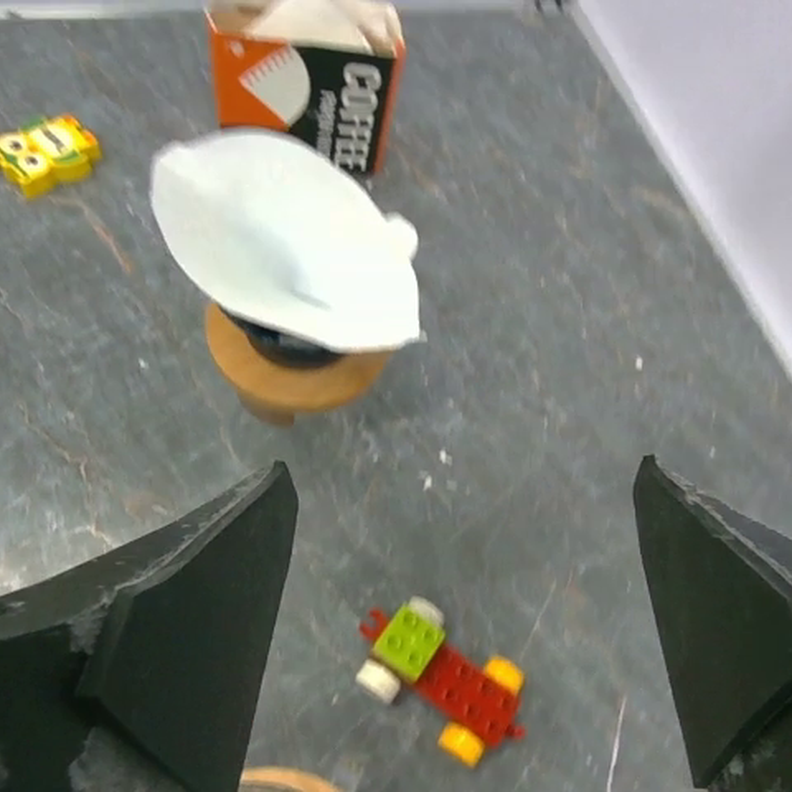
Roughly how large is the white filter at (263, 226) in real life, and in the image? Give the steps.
Actual size ≈ 11.8 cm
Endpoints: (151, 187), (415, 279)
Size in the image = √((415 − 151)² + (279 − 187)²) = 280 px
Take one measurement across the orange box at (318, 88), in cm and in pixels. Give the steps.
Actual size ≈ 13.8 cm
Endpoints: (213, 78), (395, 97)
Size in the image = √((395 − 213)² + (97 − 78)²) = 183 px
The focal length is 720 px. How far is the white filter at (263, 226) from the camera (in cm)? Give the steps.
Distance from the camera = focal length × actual size / size in the image = 720 × 11.8 / 280 = 30.3 cm
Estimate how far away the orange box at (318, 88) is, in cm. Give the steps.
Distance from the camera = focal length × actual size / size in the image = 720 × 13.8 / 183 = 54.3 cm
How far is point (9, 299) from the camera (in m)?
0.51
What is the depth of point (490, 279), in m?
0.63
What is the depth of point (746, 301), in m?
0.70
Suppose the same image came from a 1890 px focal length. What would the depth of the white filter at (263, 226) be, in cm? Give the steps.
Distance from the camera = focal length × actual size / size in the image = 1890 × 11.8 / 280 = 79.7 cm
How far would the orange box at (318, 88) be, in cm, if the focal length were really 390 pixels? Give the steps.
Distance from the camera = focal length × actual size / size in the image = 390 × 13.8 / 183 = 29.4 cm
